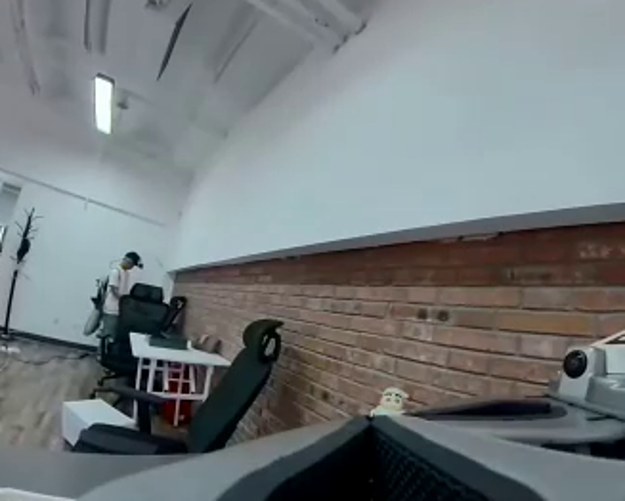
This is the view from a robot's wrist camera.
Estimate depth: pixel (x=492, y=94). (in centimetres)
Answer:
68.6
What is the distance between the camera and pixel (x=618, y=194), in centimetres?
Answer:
37.2
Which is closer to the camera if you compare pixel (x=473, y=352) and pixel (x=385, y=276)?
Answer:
pixel (x=473, y=352)
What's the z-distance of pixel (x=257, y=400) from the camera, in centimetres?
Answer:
145.9
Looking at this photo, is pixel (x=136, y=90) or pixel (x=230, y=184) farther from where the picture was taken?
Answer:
pixel (x=136, y=90)
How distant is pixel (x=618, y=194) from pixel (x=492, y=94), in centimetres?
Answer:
46.8
